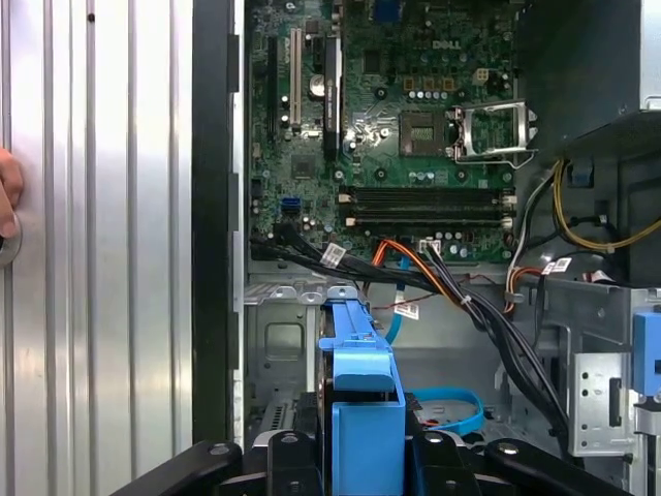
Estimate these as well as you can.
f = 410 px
Width of the square chip seen at [420, 128] please. Roughly is fine. ~4 cm.
At what distance from the camera does the circuit board appear? Roughly is fine. ~38 cm.
